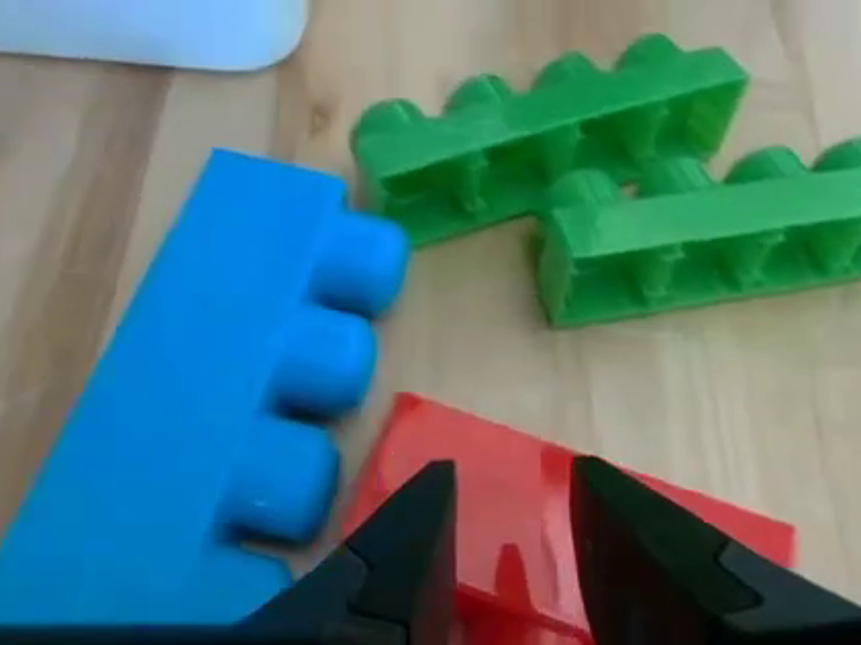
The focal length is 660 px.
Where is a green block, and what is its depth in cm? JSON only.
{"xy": [464, 166], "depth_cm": 18.9}
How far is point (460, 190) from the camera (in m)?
0.198
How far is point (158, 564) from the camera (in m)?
0.131
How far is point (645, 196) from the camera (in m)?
0.197
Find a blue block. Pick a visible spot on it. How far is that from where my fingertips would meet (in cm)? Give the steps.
Where the fingertips would meet: pixel (509, 482), depth: about 10.9 cm
Blue block: pixel (186, 466), depth: about 14.0 cm
Forward = object depth - fingertip depth = 14.0 - 10.9 = 3.1 cm
Right of the fingertips: about -6.6 cm
Down from the fingertips: about 0.2 cm
Distance = sqrt(forward^2 + right^2 + down^2) = sqrt(3.1^2 + (-6.6)^2 + 0.2^2) = 7.3 cm
